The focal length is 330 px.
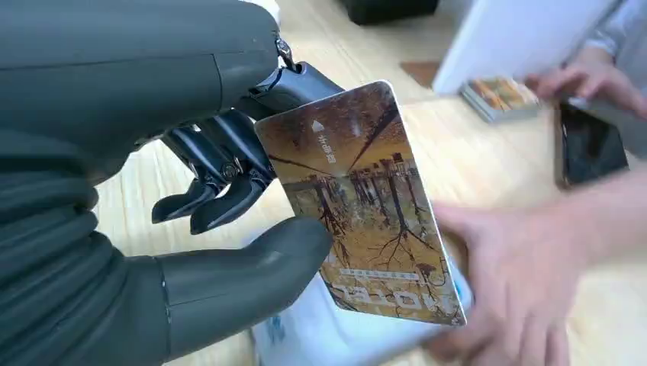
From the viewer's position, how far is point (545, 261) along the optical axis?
191 millimetres

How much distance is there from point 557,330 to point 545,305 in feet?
0.045

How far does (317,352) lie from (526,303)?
0.388ft

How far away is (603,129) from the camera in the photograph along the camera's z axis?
353 mm

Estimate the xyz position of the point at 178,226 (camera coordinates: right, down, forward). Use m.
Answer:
(-0.092, 0.026, 0.199)

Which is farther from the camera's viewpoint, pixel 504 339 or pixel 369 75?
pixel 369 75

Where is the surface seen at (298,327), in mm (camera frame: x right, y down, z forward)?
(-14, 66, 151)

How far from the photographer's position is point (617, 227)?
0.654ft

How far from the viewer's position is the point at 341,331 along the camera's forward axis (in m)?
0.152

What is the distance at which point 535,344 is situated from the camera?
0.167 m

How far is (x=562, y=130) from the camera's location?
34.9 centimetres

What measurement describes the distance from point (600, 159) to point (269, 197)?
32.1cm

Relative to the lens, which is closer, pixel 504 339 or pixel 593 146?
pixel 504 339

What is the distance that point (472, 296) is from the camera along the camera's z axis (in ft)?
0.589

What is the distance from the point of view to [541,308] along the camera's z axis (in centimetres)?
17.7

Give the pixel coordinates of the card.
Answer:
(367, 206)

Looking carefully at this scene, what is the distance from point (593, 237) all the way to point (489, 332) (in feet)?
0.317
